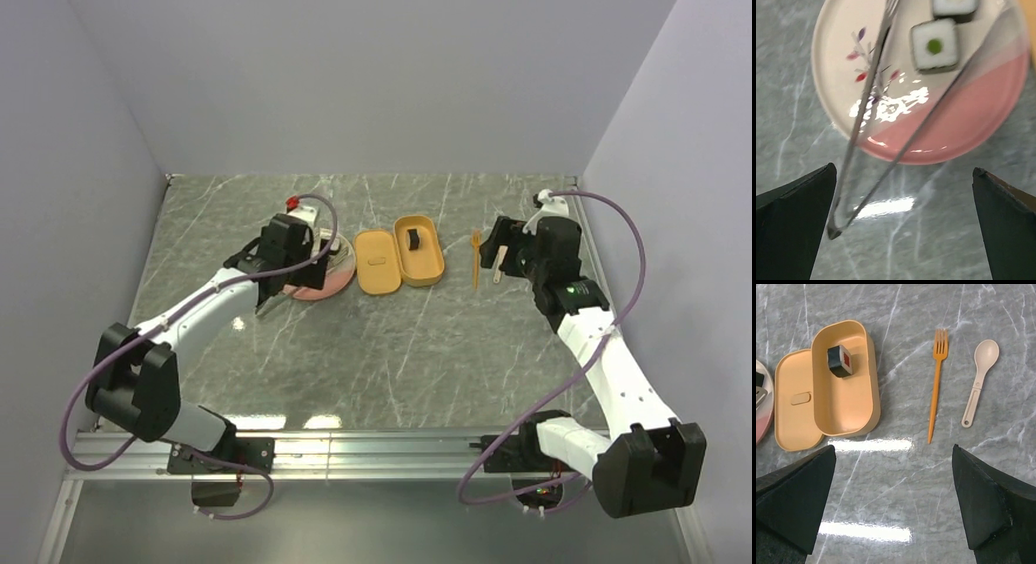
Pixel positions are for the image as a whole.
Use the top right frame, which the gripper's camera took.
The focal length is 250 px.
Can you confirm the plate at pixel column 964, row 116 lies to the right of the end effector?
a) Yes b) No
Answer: a
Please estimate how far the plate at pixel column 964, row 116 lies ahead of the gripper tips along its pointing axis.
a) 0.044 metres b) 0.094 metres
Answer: b
